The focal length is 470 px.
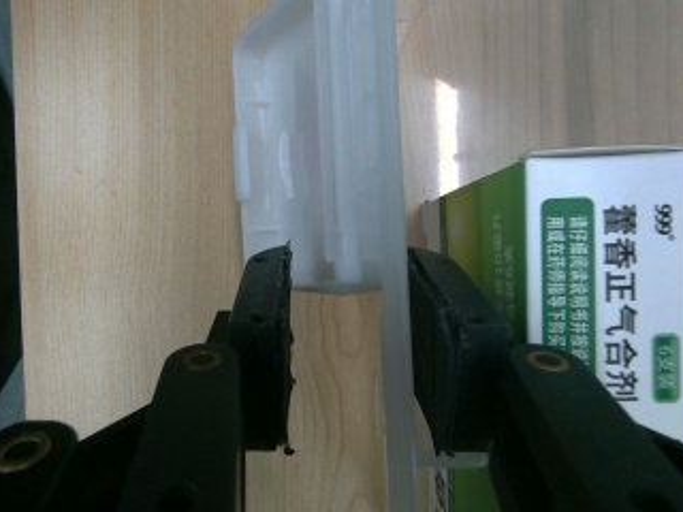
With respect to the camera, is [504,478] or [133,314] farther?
[133,314]

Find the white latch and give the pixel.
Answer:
(316, 137)

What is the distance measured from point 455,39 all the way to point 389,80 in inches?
4.55

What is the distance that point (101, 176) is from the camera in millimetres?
176

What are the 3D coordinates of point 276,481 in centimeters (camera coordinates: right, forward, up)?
(-2.6, 17.9, -8.8)

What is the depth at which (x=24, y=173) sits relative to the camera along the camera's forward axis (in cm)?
17.5

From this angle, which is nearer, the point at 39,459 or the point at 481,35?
the point at 39,459

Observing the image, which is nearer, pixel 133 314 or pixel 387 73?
pixel 387 73

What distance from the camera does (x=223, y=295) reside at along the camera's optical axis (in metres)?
0.18

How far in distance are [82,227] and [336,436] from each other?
12.9 cm

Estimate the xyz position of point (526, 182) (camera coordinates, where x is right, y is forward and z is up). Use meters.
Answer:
(0.032, 0.084, 0.013)

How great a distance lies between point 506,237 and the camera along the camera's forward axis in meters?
0.09

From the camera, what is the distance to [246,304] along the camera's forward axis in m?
0.08

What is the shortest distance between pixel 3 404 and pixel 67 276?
16.7 cm

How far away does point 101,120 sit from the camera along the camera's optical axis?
0.576ft

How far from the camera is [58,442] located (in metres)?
0.05

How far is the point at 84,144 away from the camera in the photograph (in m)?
0.18

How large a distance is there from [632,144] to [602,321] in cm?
12.5
